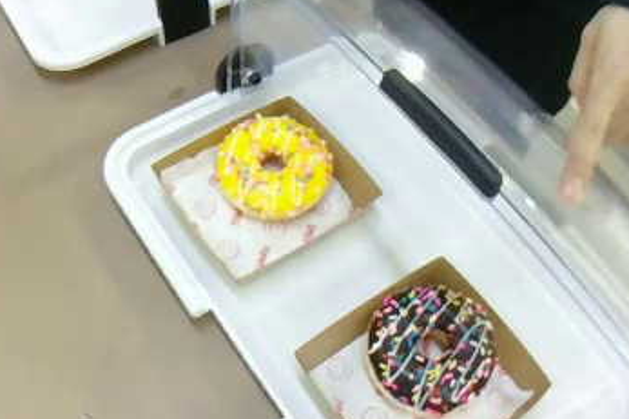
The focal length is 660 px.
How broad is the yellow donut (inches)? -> 3.7
